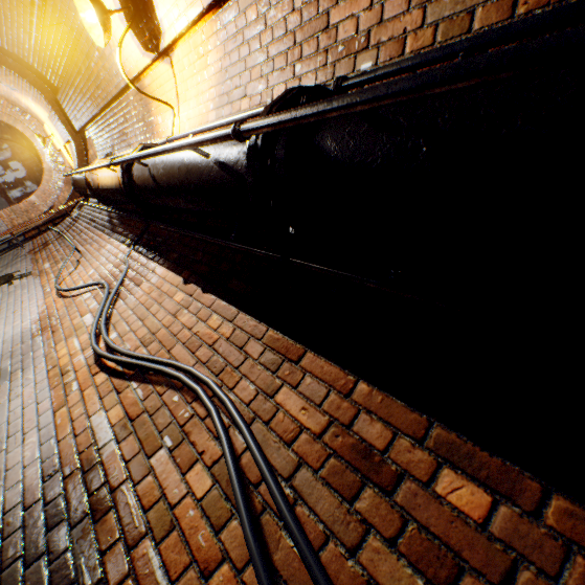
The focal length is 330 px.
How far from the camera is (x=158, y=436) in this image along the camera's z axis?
162cm

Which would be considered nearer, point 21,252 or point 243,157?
point 243,157

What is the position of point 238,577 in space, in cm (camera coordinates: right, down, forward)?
(-17, 88, 104)

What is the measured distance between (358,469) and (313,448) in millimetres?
188

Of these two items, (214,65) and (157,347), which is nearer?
(157,347)

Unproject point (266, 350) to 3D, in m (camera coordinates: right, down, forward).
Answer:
(-0.13, 0.29, 1.70)

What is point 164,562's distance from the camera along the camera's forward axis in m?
1.15

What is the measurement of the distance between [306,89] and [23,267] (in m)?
7.06

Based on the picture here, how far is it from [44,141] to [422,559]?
14.8 metres

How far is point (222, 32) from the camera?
275cm

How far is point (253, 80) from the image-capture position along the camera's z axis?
2573 millimetres

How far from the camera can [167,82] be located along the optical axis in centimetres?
383

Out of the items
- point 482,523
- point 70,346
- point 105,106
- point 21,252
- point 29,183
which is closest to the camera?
point 482,523

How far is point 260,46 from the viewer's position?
2.44 m

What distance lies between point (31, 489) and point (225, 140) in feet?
6.21

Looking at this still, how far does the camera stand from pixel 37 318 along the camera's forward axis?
11.9 feet

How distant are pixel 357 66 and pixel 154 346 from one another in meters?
2.09

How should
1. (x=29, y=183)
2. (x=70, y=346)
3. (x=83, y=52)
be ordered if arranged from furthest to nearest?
(x=29, y=183) → (x=83, y=52) → (x=70, y=346)

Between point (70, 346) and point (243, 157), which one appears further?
point (70, 346)

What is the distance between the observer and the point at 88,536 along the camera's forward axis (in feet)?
4.38

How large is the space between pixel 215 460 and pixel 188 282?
5.11 feet

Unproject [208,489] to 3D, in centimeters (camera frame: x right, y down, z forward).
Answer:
(-32, 76, 130)

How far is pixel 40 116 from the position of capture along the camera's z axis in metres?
11.8
